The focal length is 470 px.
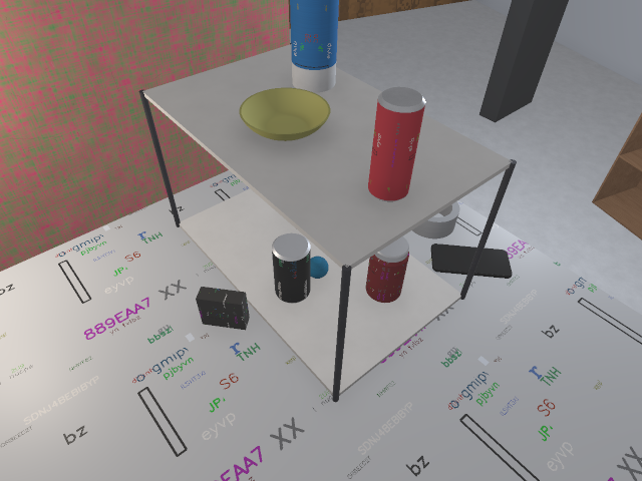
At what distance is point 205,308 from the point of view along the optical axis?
2.618 feet

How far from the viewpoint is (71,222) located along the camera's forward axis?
1196 millimetres

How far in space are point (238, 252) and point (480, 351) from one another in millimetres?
494

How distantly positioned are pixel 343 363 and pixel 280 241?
23.0 cm

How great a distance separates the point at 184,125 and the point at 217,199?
0.368 m

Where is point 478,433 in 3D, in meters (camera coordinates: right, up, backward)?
(0.237, -0.290, -0.706)

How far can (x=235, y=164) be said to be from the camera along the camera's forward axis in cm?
65.1

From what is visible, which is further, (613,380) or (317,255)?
(317,255)

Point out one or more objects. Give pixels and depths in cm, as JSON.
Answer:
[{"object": "ball", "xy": [319, 267], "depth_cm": 87.5}, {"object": "jar", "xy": [387, 272], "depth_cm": 79.8}, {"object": "can", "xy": [292, 267], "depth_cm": 78.6}, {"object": "bowl", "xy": [285, 113], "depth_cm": 74.1}]

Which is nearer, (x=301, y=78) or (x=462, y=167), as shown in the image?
(x=462, y=167)

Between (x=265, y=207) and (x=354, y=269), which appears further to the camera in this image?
(x=265, y=207)

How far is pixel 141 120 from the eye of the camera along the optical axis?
3.827 feet

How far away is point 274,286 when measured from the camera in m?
0.889

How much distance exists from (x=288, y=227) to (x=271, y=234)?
41 mm

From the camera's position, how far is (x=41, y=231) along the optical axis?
3.791 ft

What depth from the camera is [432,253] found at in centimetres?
95.8

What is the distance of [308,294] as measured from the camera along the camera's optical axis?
34.13 inches

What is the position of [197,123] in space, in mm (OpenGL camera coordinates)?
(-191, 180, -724)
